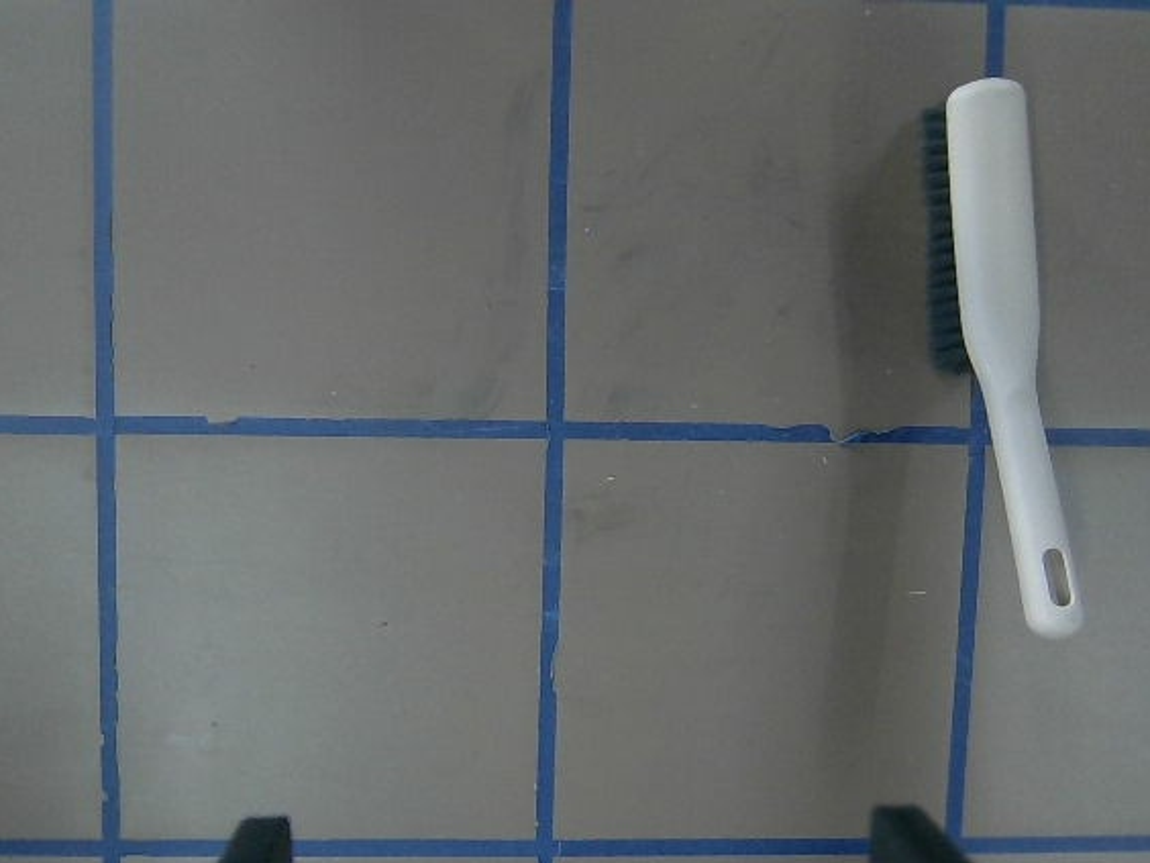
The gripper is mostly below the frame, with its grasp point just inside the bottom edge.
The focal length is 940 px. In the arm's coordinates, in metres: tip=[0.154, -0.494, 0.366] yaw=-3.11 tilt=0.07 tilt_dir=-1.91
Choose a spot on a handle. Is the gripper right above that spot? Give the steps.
Handle: at (1042, 555)
Where the gripper would land: (513, 577)
Error right in the picture ≈ 0.255 m
Error up in the picture ≈ 0.015 m
Picture right, in the arm's axes = (cos(yaw), sin(yaw)) = (cos(-3.11), sin(-3.11)) = (-1.000, -0.032)
Picture up, in the arm's axes = (-sin(yaw), cos(yaw)) = (0.032, -1.000)
Move = error right * picture right + error up * picture up = 0.255 * (-1.000, -0.032) + 0.015 * (0.032, -1.000) = (-0.255, -0.023) m
New position = tip + move = (0.154, -0.494) + (-0.255, -0.023) = (-0.101, -0.517) m
Distance to move = sqrt((-0.255)^2 + (-0.023)^2) = 0.256 m
Lined up (within 0.02 m)? 0.256 >= 0.02, so no
